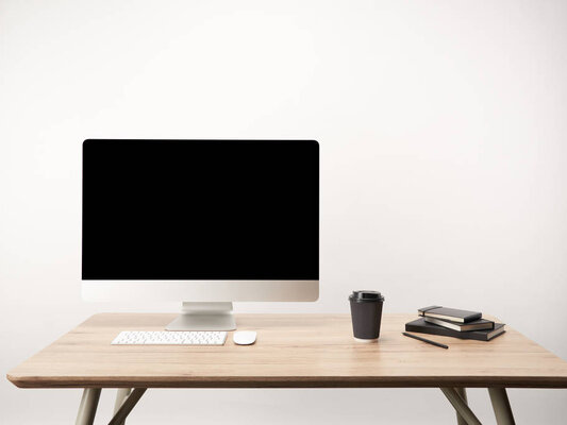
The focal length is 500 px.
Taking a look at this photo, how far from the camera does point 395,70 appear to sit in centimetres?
221

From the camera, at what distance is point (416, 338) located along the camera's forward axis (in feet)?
4.55

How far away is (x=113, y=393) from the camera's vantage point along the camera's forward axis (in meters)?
2.23

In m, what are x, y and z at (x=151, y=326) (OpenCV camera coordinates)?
(-0.41, 0.35, 1.57)

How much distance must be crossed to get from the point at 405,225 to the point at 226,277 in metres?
1.01

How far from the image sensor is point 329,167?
2.22 meters

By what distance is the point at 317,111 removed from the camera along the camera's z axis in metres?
2.22

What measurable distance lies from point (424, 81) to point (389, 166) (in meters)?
0.41

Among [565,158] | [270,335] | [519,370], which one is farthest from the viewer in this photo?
[565,158]

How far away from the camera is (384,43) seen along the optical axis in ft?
7.26

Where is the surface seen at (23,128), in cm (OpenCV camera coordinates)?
(-113, -37, 222)

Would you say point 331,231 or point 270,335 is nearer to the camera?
point 270,335

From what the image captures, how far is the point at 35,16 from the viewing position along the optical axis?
222cm

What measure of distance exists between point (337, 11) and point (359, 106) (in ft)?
1.41

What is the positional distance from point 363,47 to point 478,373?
5.09 feet

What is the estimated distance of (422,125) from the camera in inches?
87.0

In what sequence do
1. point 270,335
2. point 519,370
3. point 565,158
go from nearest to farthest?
point 519,370, point 270,335, point 565,158

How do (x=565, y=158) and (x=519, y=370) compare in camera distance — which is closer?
(x=519, y=370)

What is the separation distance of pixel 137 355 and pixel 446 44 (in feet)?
5.95

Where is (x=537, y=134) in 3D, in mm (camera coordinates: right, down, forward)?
(1124, -346, 2204)

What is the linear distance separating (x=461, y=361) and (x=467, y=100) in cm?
138

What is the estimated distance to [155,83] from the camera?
221cm
